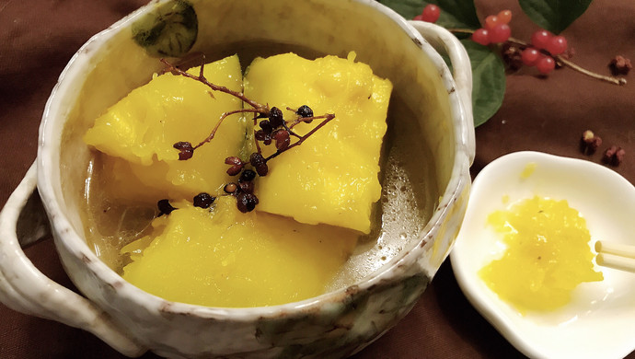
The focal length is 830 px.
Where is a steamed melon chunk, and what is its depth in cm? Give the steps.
Position in the image: (235, 257)
Endpoints: (124, 251), (347, 257)
Span in the image = sqrt((347 - 124)^2 + (257 - 251)^2) = 223 px
Real span ≈ 6.2 cm
Depth = focal length * real span / span in the image = 830 * 6.2 / 223 = 23.1 cm
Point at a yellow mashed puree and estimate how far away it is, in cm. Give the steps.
Position in the image: (540, 255)
Endpoints: (523, 314), (555, 200)
Span in the image = sqrt((555 - 523)^2 + (314 - 200)^2) = 118 px
Real span ≈ 4.3 cm
Depth = focal length * real span / span in the image = 830 * 4.3 / 118 = 30.2 cm
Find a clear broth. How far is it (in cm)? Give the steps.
Position in the image: (386, 215)
Endpoints: (86, 207), (433, 179)
Span in the image = sqrt((433 - 86)^2 + (207 - 179)^2) = 348 px
Real span ≈ 10.8 cm
Depth = focal length * real span / span in the image = 830 * 10.8 / 348 = 25.8 cm
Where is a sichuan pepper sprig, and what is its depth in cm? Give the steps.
Position in the image: (264, 135)
Endpoints: (165, 71), (286, 150)
Span in the image = sqrt((286 - 165)^2 + (150 - 71)^2) = 145 px
Real span ≈ 4.2 cm
Depth = focal length * real span / span in the image = 830 * 4.2 / 145 = 24.0 cm
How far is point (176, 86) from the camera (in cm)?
25.0
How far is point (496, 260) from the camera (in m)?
0.302
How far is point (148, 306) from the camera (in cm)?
20.2
